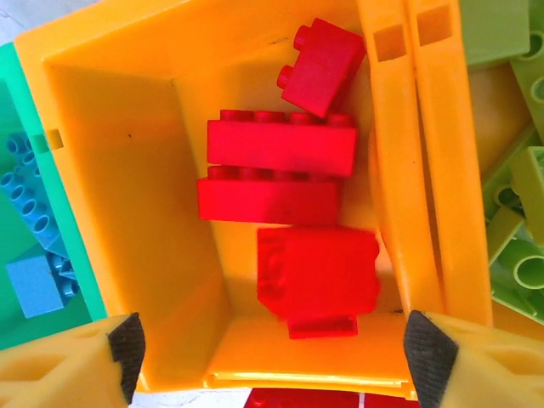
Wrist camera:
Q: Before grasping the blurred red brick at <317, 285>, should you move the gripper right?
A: Yes.
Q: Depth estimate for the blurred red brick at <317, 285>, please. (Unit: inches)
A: Approx. 5.3 in.
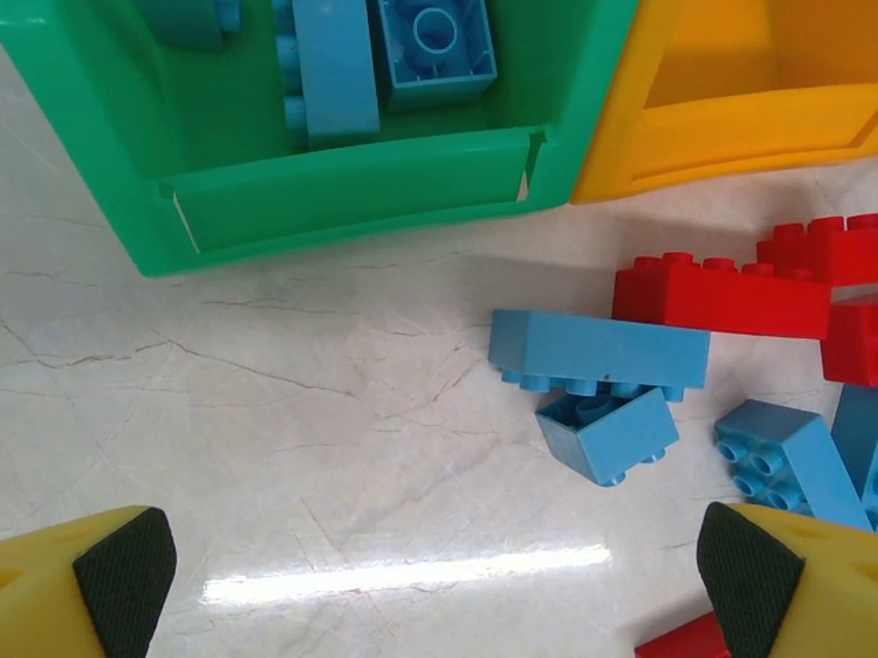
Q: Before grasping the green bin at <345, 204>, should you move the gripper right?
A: No.
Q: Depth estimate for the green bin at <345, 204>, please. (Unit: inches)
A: Approx. 5.4 in.
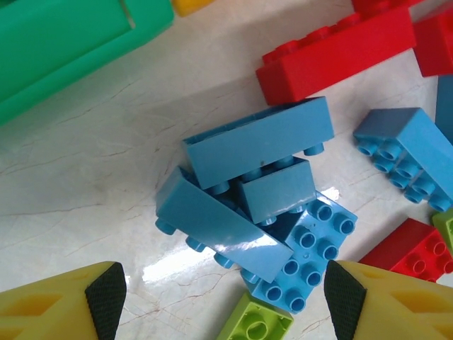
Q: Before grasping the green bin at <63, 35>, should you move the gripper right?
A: No.
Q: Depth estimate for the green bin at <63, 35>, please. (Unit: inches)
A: Approx. 3.4 in.
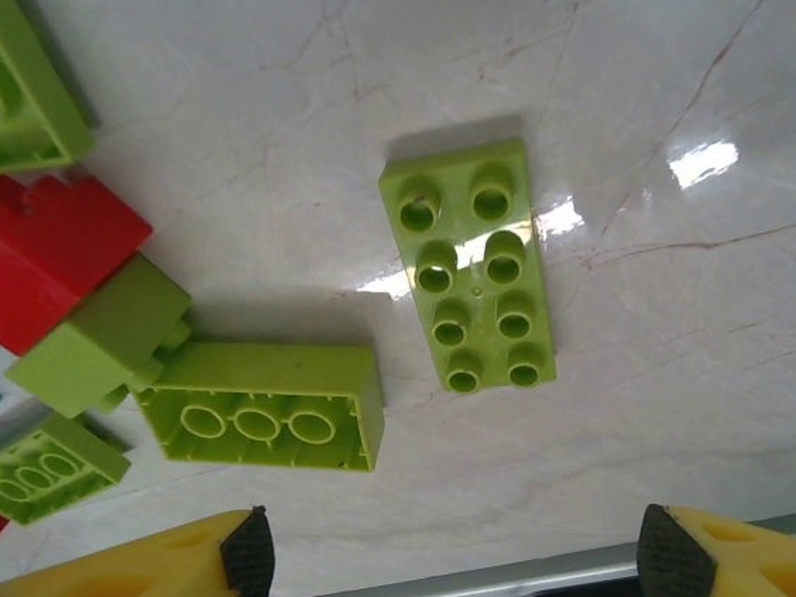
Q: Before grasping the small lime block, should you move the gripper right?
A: No.
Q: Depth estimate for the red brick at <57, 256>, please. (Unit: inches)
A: Approx. 4.7 in.
